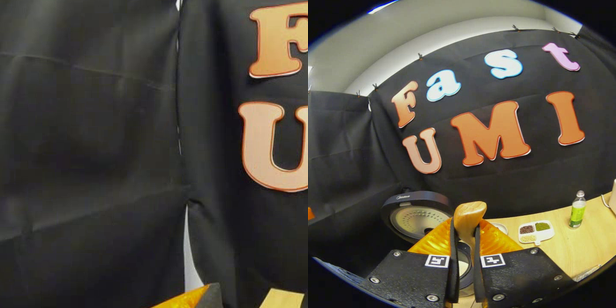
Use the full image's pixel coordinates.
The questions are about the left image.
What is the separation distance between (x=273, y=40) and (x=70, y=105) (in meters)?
0.69

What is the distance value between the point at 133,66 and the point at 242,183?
58.6cm

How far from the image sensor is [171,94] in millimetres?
1038

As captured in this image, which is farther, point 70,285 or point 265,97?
point 265,97

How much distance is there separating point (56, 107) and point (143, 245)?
0.53 m

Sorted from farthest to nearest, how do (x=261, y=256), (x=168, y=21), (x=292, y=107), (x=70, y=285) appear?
(x=168, y=21) > (x=261, y=256) > (x=292, y=107) > (x=70, y=285)

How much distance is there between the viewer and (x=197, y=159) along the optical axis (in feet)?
3.39

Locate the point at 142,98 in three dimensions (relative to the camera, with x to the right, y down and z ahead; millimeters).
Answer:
(-46, -200, 913)

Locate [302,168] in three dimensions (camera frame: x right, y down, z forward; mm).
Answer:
(457, 53, 786)

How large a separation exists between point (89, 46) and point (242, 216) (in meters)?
0.82

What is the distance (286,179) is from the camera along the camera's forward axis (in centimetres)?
82.8

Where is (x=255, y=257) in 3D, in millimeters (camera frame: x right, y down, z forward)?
(354, 446, 948)

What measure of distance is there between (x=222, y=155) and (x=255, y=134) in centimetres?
16.2

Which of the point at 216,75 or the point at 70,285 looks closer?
the point at 70,285

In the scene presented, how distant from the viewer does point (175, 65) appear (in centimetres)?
106.9

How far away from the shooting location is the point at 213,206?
1030mm

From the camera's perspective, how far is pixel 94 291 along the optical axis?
0.69m

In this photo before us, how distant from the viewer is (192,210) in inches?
41.99

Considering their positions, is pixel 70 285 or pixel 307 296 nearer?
pixel 307 296

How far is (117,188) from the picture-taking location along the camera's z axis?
0.81 m

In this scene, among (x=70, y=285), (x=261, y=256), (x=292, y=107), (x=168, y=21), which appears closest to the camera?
(x=70, y=285)

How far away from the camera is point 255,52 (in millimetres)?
878

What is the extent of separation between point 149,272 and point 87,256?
307 mm
